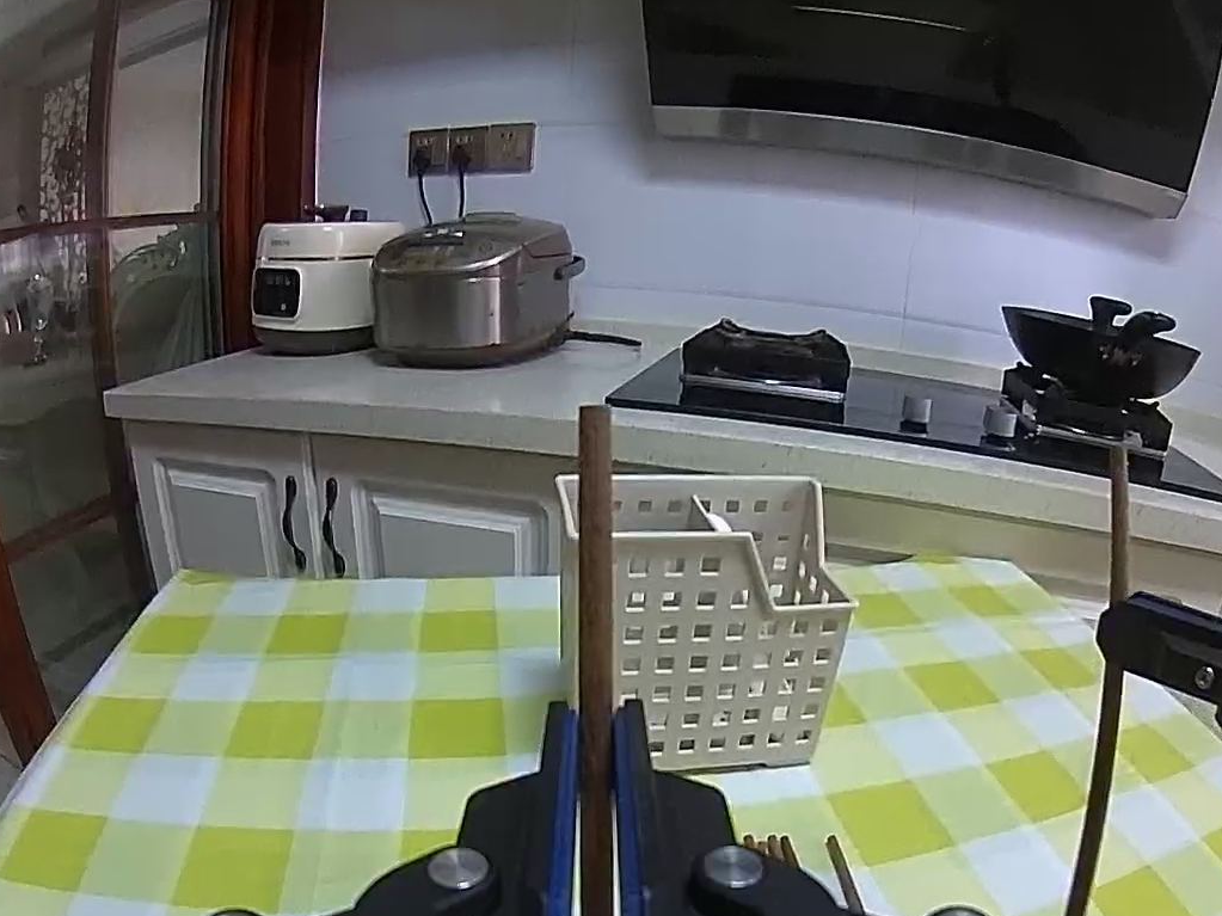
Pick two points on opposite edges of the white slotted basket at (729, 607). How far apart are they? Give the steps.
Physical span ≈ 16.2 cm
Edge pixels: (732, 477), (735, 767)
Span in the image = √((735 - 732)² + (767 - 477)²) = 290 px
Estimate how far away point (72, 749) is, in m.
0.363
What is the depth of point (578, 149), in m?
1.184
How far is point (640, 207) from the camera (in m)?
1.196
